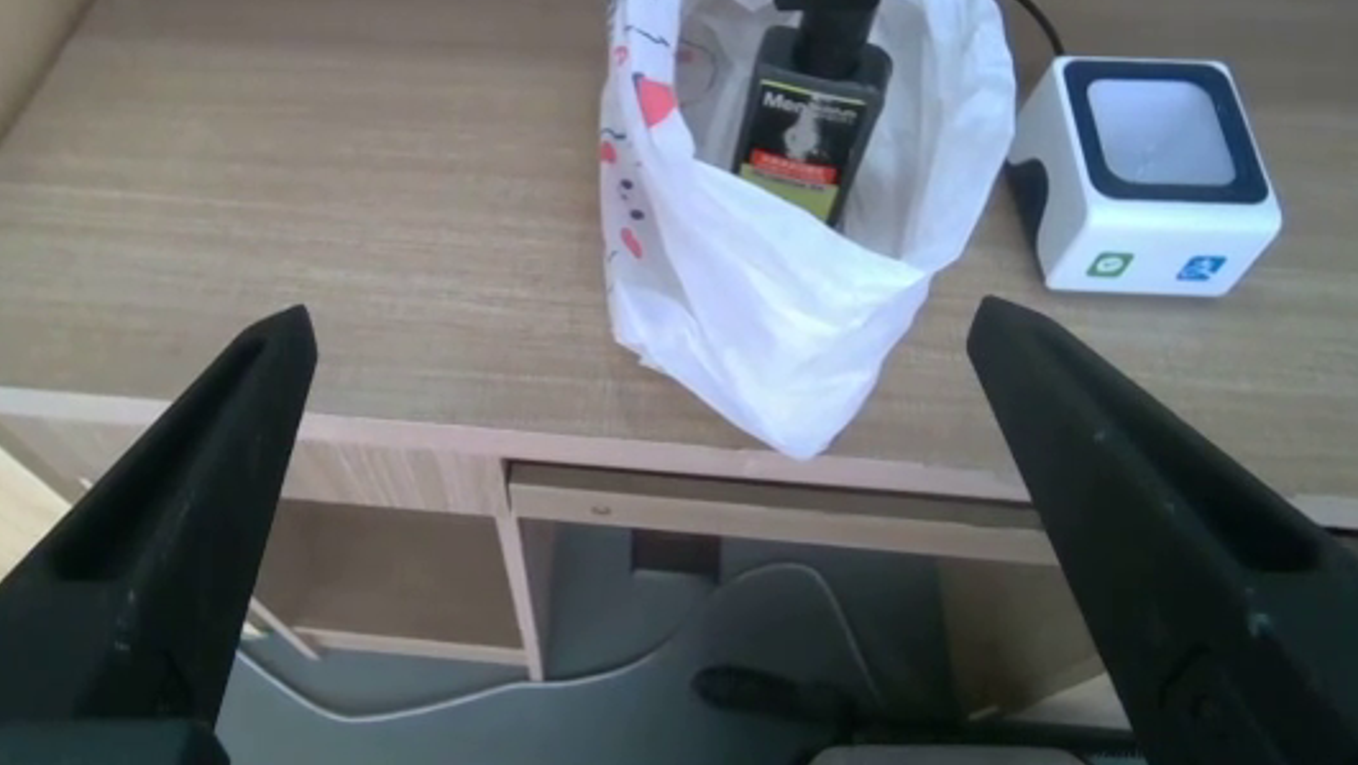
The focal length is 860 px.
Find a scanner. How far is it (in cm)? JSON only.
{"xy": [1149, 136], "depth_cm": 41.6}
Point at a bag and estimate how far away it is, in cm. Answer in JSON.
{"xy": [768, 300], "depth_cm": 31.5}
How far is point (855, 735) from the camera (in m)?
0.966
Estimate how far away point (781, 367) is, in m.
0.328
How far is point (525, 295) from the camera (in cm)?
43.5
